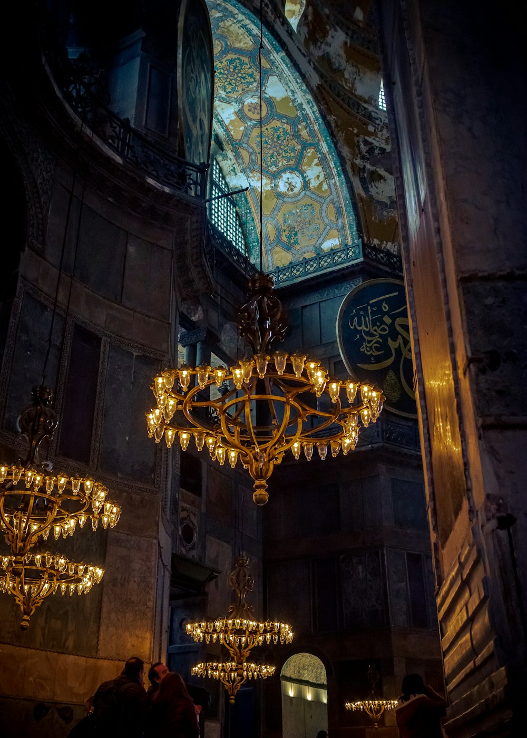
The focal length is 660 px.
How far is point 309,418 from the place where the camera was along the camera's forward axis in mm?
13523

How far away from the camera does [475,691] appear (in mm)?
1987

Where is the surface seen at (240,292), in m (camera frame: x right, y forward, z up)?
(-0.51, 14.46, 1.67)

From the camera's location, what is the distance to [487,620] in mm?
1879

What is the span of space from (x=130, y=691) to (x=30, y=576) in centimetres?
305

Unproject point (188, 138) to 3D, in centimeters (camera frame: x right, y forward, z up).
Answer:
(-99, 884, 307)

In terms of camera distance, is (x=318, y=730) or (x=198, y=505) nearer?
(x=198, y=505)

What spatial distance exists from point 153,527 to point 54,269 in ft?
10.2

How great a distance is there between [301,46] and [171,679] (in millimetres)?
13806

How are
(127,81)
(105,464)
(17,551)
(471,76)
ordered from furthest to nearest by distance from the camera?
1. (127,81)
2. (105,464)
3. (17,551)
4. (471,76)

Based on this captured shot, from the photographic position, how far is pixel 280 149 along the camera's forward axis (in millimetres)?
15070

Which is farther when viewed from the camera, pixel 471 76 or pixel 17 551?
pixel 17 551

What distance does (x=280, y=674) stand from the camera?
12.0 meters

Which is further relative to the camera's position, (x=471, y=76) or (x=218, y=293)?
(x=218, y=293)

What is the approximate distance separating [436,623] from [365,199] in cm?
908

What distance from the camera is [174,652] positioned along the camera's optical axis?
10594 mm

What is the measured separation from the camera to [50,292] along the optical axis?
738cm

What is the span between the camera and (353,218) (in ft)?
48.8

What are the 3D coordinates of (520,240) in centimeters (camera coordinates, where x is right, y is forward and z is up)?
(92, 236, 46)

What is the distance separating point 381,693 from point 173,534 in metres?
4.47

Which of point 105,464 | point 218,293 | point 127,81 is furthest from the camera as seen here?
point 218,293

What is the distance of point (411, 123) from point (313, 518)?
10.6 m

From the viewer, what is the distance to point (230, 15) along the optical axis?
13.1 meters
